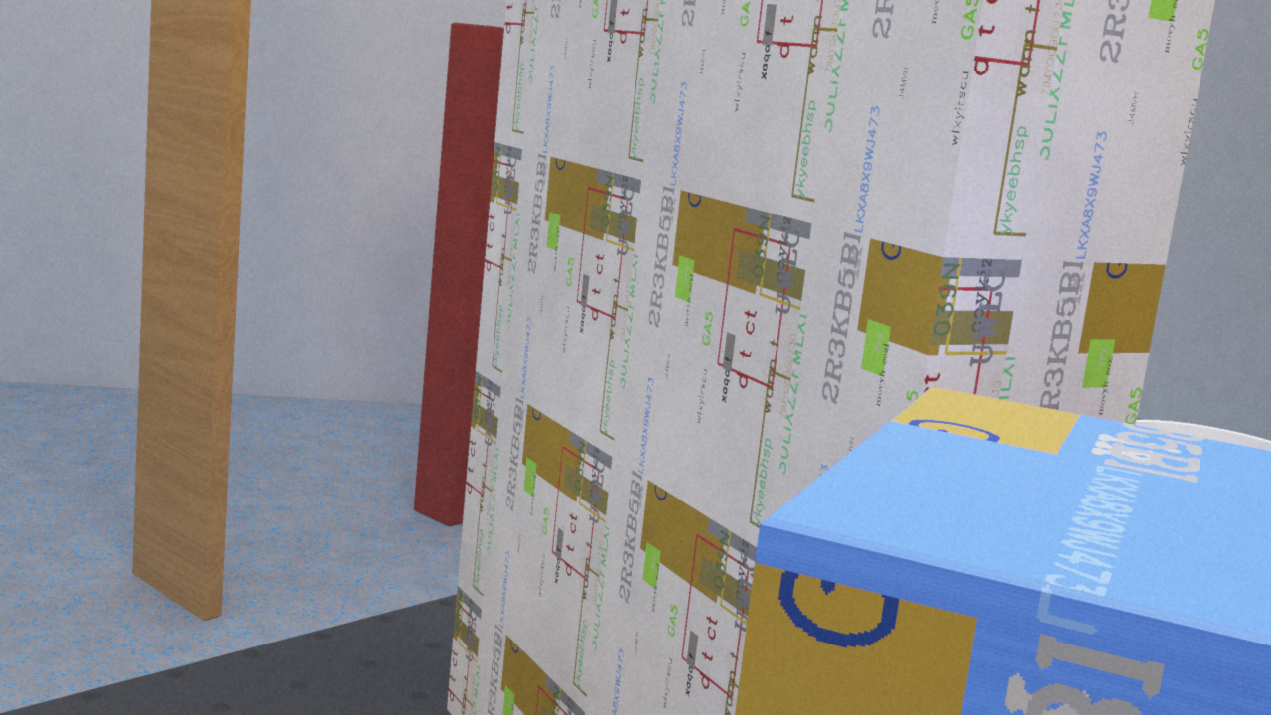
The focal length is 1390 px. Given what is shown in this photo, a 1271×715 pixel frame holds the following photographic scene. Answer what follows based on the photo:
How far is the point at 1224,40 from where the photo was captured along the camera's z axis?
3926 millimetres

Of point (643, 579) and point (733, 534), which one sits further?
point (643, 579)

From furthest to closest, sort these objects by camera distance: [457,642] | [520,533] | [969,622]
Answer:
[457,642] → [520,533] → [969,622]

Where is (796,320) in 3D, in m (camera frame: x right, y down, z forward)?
(0.033, -0.008, 0.285)

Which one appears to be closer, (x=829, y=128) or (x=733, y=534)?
(x=829, y=128)

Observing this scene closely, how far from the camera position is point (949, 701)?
155 millimetres

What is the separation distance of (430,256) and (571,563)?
3320mm

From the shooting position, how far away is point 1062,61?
250 millimetres

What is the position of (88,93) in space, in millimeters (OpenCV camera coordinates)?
(-1330, -642, 3393)

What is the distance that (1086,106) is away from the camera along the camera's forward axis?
0.837 ft

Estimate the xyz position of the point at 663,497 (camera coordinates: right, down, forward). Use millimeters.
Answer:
(7, 33, 333)

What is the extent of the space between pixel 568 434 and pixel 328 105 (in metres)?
3.285

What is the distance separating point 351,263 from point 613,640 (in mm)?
3345

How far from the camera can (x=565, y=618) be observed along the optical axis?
379mm

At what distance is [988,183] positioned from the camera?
248 mm

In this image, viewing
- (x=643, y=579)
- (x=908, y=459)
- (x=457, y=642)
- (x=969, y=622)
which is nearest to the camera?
(x=969, y=622)

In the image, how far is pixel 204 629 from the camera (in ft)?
7.286

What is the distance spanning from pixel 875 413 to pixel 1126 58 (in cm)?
8.0

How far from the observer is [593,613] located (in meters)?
0.365

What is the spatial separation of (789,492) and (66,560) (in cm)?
239.9

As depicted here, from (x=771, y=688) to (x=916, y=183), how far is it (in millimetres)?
119

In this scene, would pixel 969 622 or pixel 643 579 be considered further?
pixel 643 579

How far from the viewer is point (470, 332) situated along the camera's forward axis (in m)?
2.730
